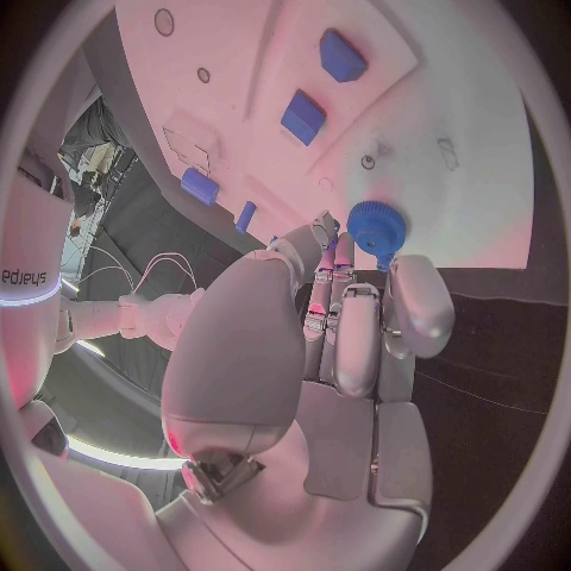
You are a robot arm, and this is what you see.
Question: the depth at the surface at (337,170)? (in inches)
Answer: 4.7 in

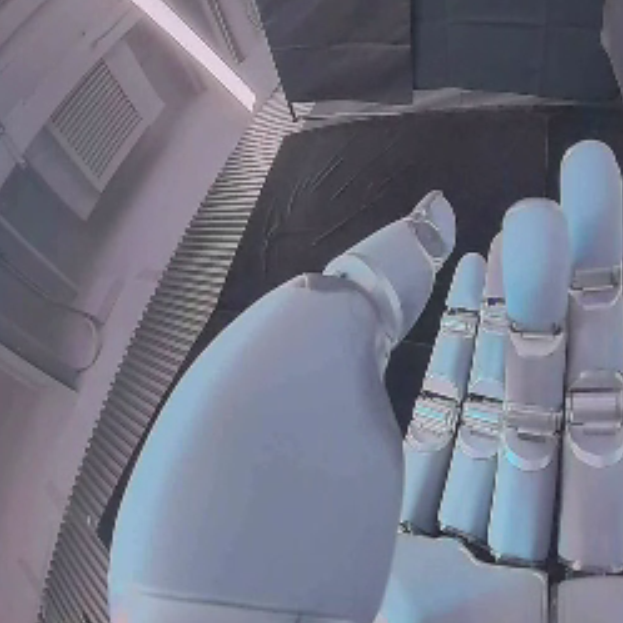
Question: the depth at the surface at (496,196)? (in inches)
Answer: 33.7 in

